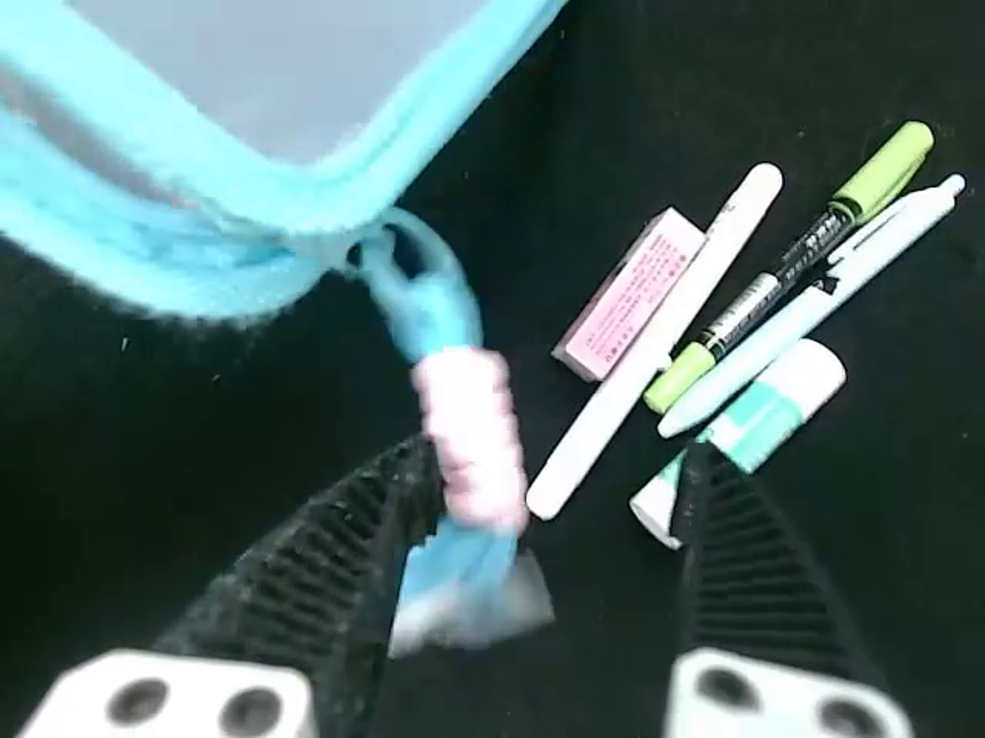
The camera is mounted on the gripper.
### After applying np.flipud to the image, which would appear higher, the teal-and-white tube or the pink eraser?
the teal-and-white tube

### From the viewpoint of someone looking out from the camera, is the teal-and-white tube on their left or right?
right

